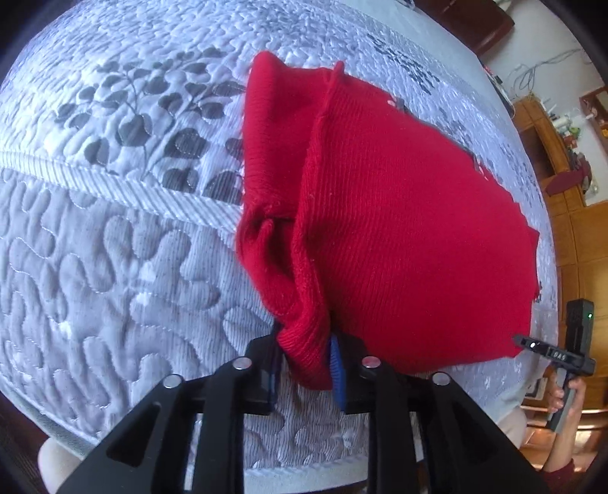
Now find how far the red knit garment at (399,213) is from the quilted mattress at (114,266).
6.8in.

What's the range from the camera to the quilted mattress at (114,266)?
3.5in.

In terms of depth, which comes first from the camera: the spot at pixel (281,250) or the spot at pixel (425,310)?
The spot at pixel (281,250).

